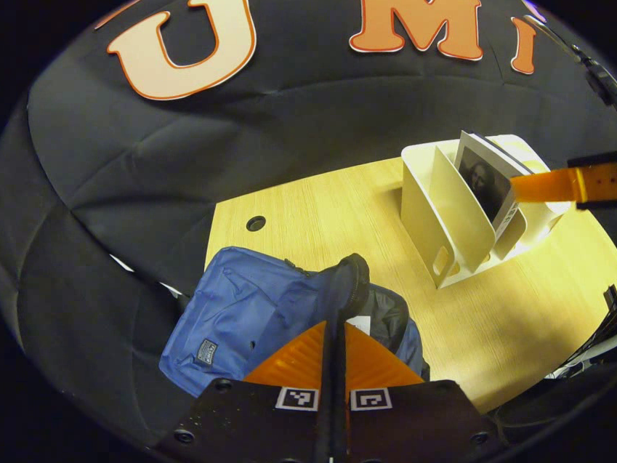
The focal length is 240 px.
(1) As seen in the photo, which lies farther from the camera: point 190,371 or point 392,143?
Solution: point 392,143
(2) As seen in the photo, which lies farther from the camera: point 463,126 or point 442,347?
Solution: point 463,126
(3) How long would a straight line from point 288,56 to point 190,371 be? Roughly is fine. Spell it out.
Solution: six hundred thirty-seven millimetres
(4) How far apart, point to point, are point 408,59 and point 442,347? Roughly is fine. Spell it out.
Solution: six hundred sixty-eight millimetres
(5) From the camera, how far is point 288,56? Roughly is fine. Spell it out.
Solution: three hundred twenty millimetres
(6) depth of point 229,344
Roughly is fine. Spell it out.
Solution: three hundred two millimetres
